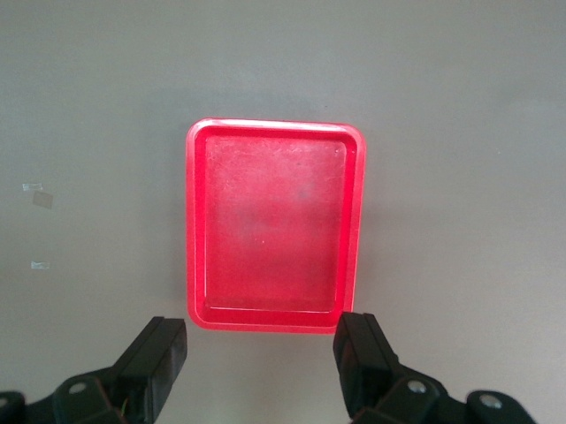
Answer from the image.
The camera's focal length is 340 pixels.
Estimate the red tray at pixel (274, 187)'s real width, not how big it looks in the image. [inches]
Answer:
I'd say 10.4 in.
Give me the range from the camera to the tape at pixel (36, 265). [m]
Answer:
The depth is 0.565 m.
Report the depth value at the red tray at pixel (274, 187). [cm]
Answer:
About 54.0 cm from the camera.
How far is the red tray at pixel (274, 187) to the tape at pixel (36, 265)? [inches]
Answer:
I'd say 16.5 in.
